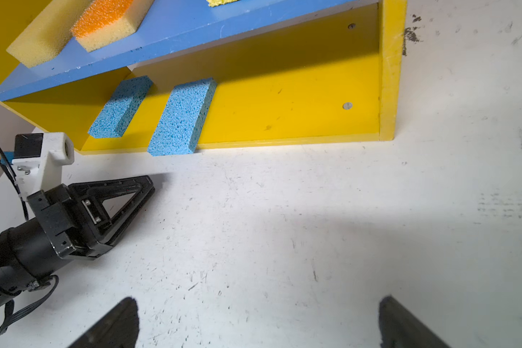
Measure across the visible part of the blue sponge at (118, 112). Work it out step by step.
Actual size ≈ 12.6 cm
Opposite edges: (102, 137), (142, 76)
Apparent size = √((142 − 102)² + (137 − 76)²) = 73 px
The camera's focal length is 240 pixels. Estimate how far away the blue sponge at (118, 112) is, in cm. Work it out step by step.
Distance from the camera = focal length × actual size ÷ apparent size = 240 × 12.6 ÷ 73 = 41.4 cm
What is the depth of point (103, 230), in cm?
25.8
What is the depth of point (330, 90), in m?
0.28
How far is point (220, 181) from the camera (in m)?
0.29
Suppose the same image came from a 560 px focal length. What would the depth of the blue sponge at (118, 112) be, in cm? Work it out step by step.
Distance from the camera = focal length × actual size ÷ apparent size = 560 × 12.6 ÷ 73 = 96.7 cm
